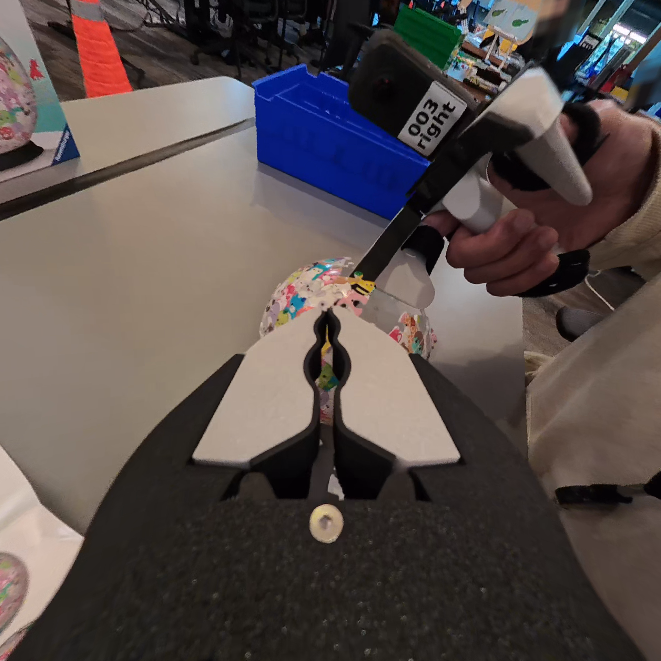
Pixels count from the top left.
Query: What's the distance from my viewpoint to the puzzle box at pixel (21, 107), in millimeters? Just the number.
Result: 285
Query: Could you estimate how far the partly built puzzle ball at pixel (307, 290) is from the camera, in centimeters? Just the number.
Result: 17.3
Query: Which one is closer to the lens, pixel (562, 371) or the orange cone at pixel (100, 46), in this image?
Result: pixel (562, 371)
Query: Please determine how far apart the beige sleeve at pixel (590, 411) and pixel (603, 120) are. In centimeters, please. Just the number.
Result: 22.7
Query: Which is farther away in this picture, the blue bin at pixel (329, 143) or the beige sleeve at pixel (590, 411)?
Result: blue bin
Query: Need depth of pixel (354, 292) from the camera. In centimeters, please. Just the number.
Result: 16.3
